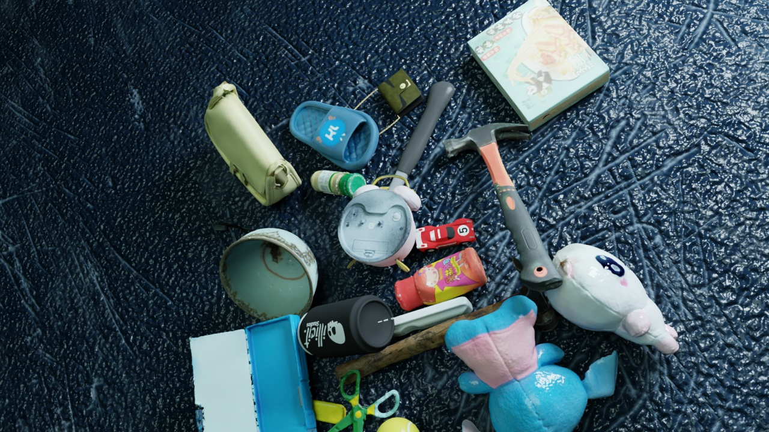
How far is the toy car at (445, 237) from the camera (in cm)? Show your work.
Opposite edges: (415, 240), (473, 228)
Physical size across the line of sight ≈ 9.2 cm
Apparent size = √((473 − 415)² + (240 − 228)²) = 59 px
Focal length ≈ 550 px
Depth = focal length × physical size ÷ apparent size = 550 × 9.2 ÷ 59 = 85.8 cm
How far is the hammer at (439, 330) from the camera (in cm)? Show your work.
Opposite edges: (335, 368), (556, 313)
Physical size across the line of sight ≈ 32.5 cm
Apparent size = √((556 − 335)² + (368 − 313)²) = 228 px
Depth = focal length × physical size ÷ apparent size = 550 × 32.5 ÷ 228 = 78.4 cm
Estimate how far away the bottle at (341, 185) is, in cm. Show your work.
Opposite edges: (310, 179), (365, 184)
Physical size across the line of sight ≈ 9.4 cm
Apparent size = √((365 − 310)² + (184 − 179)²) = 55 px
Depth = focal length × physical size ÷ apparent size = 550 × 9.4 ÷ 55 = 94.0 cm
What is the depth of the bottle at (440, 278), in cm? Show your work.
Opposite edges: (397, 300), (482, 264)
Physical size across the line of sight ≈ 13.8 cm
Apparent size = √((482 − 397)² + (300 − 264)²) = 92 px
Depth = focal length × physical size ÷ apparent size = 550 × 13.8 ÷ 92 = 82.5 cm
